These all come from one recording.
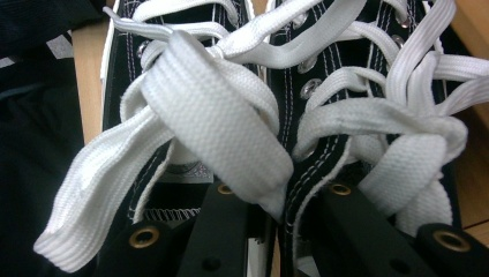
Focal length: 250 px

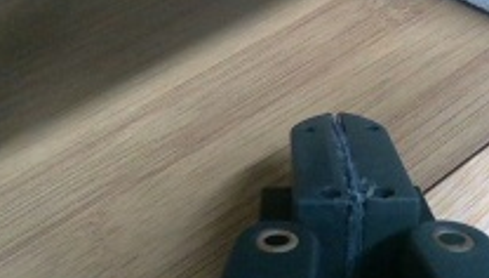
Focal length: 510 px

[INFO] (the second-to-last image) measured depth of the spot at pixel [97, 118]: 0.323 m
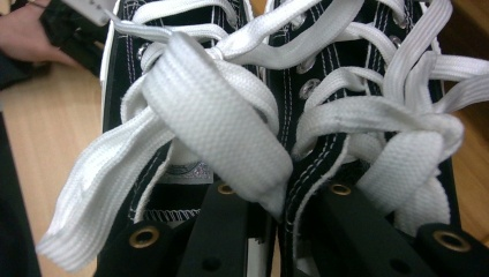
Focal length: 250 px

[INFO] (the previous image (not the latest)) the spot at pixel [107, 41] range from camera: 0.147 m
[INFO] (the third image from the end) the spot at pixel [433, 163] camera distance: 0.070 m
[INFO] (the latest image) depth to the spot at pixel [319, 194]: 0.076 m
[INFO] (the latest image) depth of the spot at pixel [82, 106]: 0.365 m
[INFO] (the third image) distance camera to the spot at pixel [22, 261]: 0.297 m
